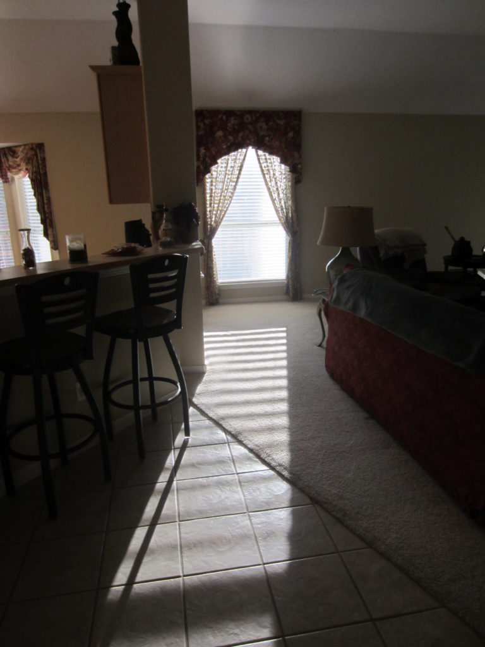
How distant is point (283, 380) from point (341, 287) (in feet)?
2.97

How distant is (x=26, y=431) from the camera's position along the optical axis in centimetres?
211

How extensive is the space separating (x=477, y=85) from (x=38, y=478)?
20.4ft

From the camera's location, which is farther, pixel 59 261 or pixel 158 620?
pixel 59 261

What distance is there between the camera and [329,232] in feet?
11.3

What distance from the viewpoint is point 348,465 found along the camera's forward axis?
223 cm

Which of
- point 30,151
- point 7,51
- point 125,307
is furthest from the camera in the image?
point 30,151

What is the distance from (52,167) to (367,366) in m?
4.50

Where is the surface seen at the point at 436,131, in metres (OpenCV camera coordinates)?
(2.61, -2.57, 5.64)

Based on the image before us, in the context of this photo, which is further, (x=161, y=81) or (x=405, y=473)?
(x=161, y=81)

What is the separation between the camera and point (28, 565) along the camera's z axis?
1.67 meters

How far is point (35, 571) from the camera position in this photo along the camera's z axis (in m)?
1.64

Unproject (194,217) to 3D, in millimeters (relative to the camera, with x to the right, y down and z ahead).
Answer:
(-347, -774, 3057)

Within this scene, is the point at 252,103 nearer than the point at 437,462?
No

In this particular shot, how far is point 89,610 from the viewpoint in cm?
149

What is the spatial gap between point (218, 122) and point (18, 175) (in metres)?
2.56

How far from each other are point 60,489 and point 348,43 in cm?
487

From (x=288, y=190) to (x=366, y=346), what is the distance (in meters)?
3.51

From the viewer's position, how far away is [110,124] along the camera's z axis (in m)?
2.96

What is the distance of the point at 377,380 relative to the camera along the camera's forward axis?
2.51m

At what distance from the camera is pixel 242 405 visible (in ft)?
9.62

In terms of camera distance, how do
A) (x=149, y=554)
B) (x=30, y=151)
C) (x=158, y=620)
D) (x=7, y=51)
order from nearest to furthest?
(x=158, y=620) → (x=149, y=554) → (x=7, y=51) → (x=30, y=151)

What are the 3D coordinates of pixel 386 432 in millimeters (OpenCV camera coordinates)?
(861, 653, 2518)
